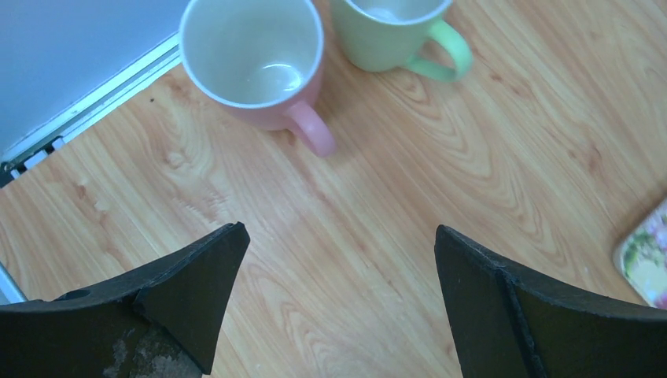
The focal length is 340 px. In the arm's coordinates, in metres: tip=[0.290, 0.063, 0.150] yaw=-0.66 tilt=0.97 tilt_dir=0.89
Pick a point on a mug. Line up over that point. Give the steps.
Mug: at (385, 27)
Spot straight below the gripper: (331, 226)
Offset right in the picture ~ 0.029 m
Offset up in the picture ~ 0.120 m
Picture right, in the arm's axes = (cos(yaw), sin(yaw)) = (cos(-0.66), sin(-0.66)) = (0.790, -0.613)
Picture up, in the arm's axes = (-sin(yaw), cos(yaw)) = (0.613, 0.790)
Move = offset right * picture right + offset up * picture up = 0.029 * (0.790, -0.613) + 0.120 * (0.613, 0.790) = (0.096, 0.077) m
Goal = tip + move = (0.290, 0.063) + (0.096, 0.077) = (0.386, 0.140) m
Length of the move = sqrt(0.096**2 + 0.077**2) = 0.123 m
Lined up to begin with (within 0.02 m)? 0.123 >= 0.02, so no
